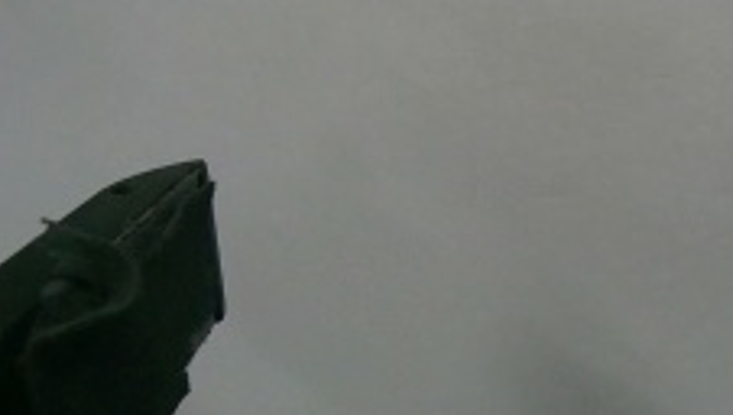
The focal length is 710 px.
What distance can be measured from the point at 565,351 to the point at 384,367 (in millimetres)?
40

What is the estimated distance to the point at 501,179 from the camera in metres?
0.175

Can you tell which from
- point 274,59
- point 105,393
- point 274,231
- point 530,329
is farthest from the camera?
point 274,59

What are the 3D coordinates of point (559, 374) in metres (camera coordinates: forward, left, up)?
(0.151, -0.042, -0.036)

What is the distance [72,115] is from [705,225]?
0.167 metres

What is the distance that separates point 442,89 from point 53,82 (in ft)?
0.353

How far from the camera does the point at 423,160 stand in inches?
7.11

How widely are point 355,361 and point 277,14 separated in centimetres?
10.5

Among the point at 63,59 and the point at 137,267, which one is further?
the point at 63,59

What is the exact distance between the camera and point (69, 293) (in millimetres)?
68

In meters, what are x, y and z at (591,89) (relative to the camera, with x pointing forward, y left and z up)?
(0.183, -0.061, 0.032)

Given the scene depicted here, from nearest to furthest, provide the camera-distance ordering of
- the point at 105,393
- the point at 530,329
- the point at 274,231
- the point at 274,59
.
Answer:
1. the point at 105,393
2. the point at 530,329
3. the point at 274,231
4. the point at 274,59

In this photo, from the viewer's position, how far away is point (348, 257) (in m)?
0.172

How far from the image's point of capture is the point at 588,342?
154 mm

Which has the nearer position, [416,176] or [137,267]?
[137,267]

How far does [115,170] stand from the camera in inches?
7.60

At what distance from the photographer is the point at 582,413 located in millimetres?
147

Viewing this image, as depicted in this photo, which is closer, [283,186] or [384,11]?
[283,186]

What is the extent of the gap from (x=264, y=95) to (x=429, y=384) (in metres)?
0.090

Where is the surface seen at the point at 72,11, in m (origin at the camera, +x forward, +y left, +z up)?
(0.221, 0.085, 0.058)

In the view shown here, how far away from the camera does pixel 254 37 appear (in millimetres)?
207

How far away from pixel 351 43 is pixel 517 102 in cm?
5.1

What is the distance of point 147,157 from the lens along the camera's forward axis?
0.193 meters
